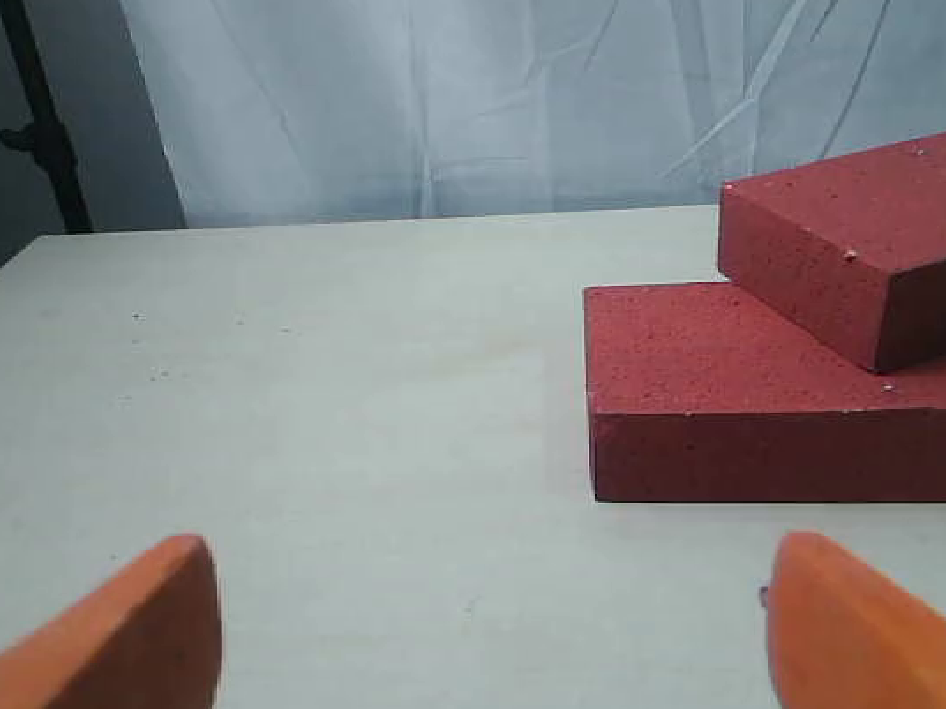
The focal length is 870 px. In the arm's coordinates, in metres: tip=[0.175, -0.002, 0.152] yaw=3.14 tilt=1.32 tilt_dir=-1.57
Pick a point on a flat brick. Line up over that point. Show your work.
Flat brick: pixel (768, 385)
Where the gripper would land: below the picture
Gap right in the picture ≈ 0.120 m
Gap up in the picture ≈ 0.228 m
Picture right, in the arm's axes = (cos(yaw), sin(yaw)) = (cos(3.14), sin(3.14)) = (-1.000, 0.002)
Picture up, in the arm's axes = (-sin(yaw), cos(yaw)) = (-0.002, -1.000)
Move = gap right × picture right + gap up × picture up = 0.120 × (-1.000, 0.002) + 0.228 × (-0.002, -1.000) = (-0.120, -0.228) m
Target = tip + move = (0.175, -0.002) + (-0.120, -0.228) = (0.055, -0.230) m
Distance to move = √((-0.120)² + (-0.228)²) = 0.258 m
Lined up already (within 0.02 m)? 0.258 ≥ 0.02, so no
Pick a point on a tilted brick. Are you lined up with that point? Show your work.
Tilted brick: pixel (908, 233)
Where the gripper would land: below the picture
Gap right in the picture ≈ 0.180 m
Gap up in the picture ≈ 0.262 m
Picture right, in the arm's axes = (cos(yaw), sin(yaw)) = (cos(3.14), sin(3.14)) = (-1.000, 0.002)
Picture up, in the arm's axes = (-sin(yaw), cos(yaw)) = (-0.002, -1.000)
Move = gap right × picture right + gap up × picture up = 0.180 × (-1.000, 0.002) + 0.262 × (-0.002, -1.000) = (-0.181, -0.262) m
Target = tip + move = (0.175, -0.002) + (-0.181, -0.262) = (-0.006, -0.264) m
Distance to move = √((-0.181)² + (-0.262)²) = 0.318 m
Lined up (within 0.02 m)? 0.318 ≥ 0.02, so no
